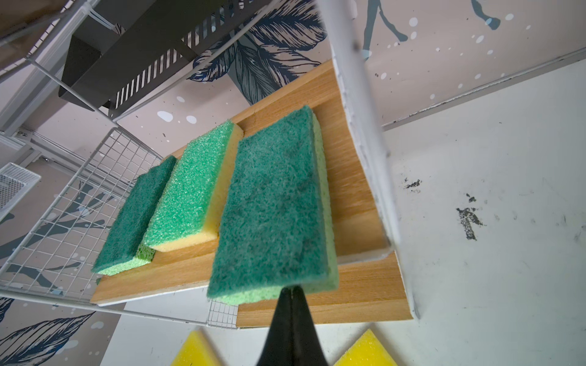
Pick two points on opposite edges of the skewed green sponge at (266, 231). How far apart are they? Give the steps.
Real span ≈ 11.0 cm
Edges: (255, 133), (274, 298)
Span in pixels = sqrt((274 - 255)^2 + (298 - 133)^2) = 166 px
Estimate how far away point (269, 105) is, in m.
0.23
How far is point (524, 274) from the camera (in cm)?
24.4
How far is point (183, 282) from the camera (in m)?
0.15
